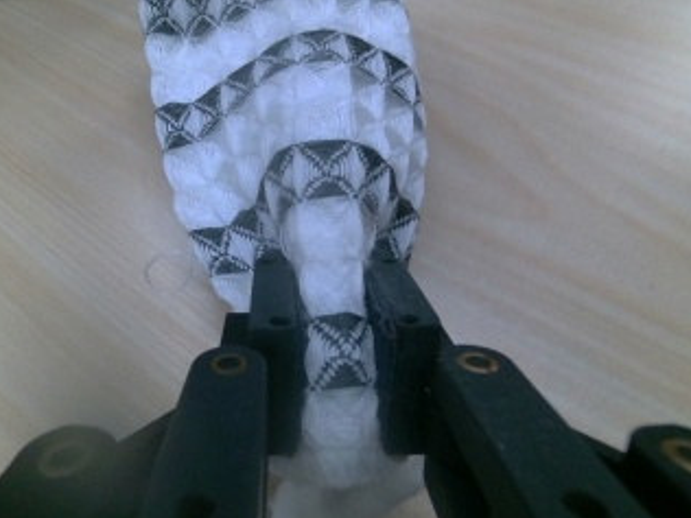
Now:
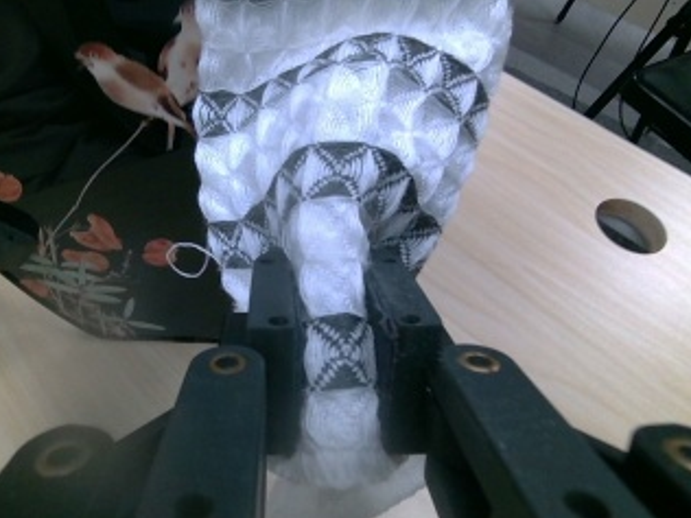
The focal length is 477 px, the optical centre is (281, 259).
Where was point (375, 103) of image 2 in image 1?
moved
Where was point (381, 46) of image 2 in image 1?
moved
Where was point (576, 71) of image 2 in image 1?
out of view
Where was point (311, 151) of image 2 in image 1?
moved
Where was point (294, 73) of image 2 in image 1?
moved
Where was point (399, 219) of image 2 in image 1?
moved
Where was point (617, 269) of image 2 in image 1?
out of view
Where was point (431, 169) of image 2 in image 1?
moved
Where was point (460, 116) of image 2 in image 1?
moved
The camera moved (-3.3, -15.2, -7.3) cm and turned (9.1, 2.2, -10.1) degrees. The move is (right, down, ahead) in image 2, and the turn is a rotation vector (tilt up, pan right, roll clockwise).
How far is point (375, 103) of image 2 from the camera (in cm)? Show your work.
In image 1: it moved, so can't triangulate
Depth ≈ 9.7 cm
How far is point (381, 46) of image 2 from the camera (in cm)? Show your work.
In image 1: it moved, so can't triangulate
Depth ≈ 10.1 cm
